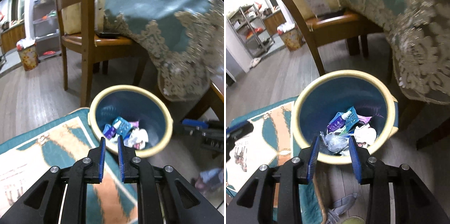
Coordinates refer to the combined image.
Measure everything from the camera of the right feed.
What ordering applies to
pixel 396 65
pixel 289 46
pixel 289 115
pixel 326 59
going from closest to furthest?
1. pixel 396 65
2. pixel 289 115
3. pixel 326 59
4. pixel 289 46

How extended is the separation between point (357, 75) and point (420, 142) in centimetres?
37.1

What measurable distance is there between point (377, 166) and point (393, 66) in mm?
251

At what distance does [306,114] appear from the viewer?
1.047 ft

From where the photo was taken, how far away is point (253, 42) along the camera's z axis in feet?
4.84

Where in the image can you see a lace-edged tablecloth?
(433,49)

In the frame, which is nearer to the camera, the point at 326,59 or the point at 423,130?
the point at 423,130

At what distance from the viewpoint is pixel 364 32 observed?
288 millimetres

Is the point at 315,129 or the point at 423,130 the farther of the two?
the point at 423,130

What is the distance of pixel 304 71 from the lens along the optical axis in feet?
2.69

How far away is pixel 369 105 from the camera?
0.36m

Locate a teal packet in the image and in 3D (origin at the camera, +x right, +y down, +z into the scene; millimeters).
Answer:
(351, 117), at (49, 21, 393)

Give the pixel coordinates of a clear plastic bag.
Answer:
(335, 141)

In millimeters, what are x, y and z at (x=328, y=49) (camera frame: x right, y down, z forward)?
(-87, -597, 929)

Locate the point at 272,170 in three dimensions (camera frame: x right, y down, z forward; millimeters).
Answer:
(-48, 44, 62)

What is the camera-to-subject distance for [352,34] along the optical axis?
294 millimetres

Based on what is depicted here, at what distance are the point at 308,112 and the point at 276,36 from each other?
340.2 cm

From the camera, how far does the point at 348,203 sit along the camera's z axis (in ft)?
0.93

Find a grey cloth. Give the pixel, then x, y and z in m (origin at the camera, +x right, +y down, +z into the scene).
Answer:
[342,206], at (0.019, 0.322, 0.269)

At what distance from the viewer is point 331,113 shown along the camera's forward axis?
0.45 m

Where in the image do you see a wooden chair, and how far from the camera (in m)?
(317, 32), 0.271 m

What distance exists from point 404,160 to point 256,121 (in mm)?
629
